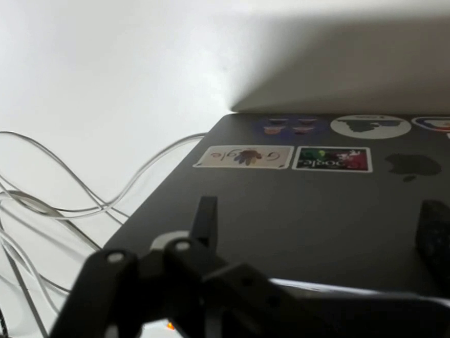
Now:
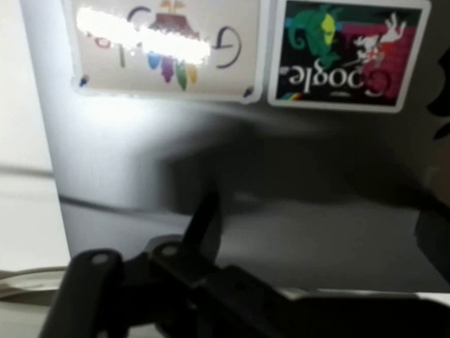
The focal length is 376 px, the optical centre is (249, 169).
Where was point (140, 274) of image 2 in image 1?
on the gripper
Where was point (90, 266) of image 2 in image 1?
on the gripper
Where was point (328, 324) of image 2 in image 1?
on the gripper
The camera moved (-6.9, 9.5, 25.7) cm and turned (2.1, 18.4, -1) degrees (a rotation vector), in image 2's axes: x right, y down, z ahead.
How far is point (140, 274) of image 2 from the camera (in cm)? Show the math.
Same point in image 1: it moves with the camera, so can't triangulate
Estimated depth ≈ 11.0 cm
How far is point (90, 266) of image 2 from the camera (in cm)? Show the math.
Same point in image 1: it moves with the camera, so can't triangulate
Estimated depth ≈ 10.2 cm
